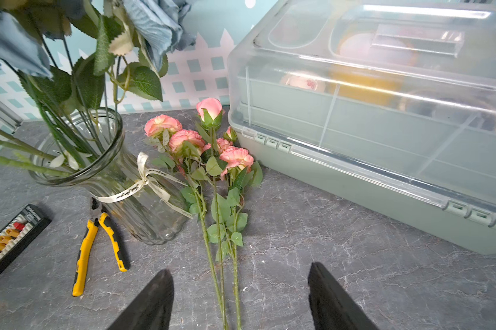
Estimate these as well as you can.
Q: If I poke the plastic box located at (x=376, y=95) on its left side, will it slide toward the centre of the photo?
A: No.
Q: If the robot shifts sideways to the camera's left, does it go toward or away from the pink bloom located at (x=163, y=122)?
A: Toward.
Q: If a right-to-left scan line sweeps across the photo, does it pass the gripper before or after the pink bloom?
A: Before.
